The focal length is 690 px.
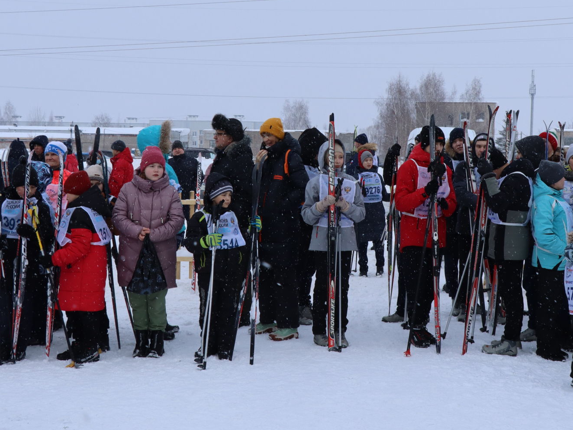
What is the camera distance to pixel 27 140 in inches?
1161

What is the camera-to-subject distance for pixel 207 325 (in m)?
5.48

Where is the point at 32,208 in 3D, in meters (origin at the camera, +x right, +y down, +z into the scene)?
(-2.06, -0.05, 5.75)

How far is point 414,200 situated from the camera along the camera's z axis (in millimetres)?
5710

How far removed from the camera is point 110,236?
19.0ft

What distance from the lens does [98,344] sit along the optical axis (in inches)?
222

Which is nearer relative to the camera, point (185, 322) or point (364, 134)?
point (185, 322)

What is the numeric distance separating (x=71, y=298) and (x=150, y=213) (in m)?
0.88

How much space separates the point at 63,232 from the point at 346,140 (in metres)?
25.0

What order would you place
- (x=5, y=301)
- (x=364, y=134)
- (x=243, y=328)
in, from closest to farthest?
(x=5, y=301), (x=243, y=328), (x=364, y=134)

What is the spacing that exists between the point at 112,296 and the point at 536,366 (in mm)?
3568

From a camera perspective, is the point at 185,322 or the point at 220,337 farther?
the point at 185,322

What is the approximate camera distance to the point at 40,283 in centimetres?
593

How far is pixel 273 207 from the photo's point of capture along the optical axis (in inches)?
240

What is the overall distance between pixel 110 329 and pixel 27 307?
1143mm

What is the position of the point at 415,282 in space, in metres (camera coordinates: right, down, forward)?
(1.13, 0.59, 5.99)

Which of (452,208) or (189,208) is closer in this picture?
(452,208)

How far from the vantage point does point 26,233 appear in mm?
5479

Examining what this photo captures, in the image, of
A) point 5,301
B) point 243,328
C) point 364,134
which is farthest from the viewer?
point 364,134

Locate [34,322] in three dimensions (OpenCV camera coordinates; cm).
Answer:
(-219, 94, 620)

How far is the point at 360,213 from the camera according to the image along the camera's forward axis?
587cm

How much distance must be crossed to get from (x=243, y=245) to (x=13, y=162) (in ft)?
7.52

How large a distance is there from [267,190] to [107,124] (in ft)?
236
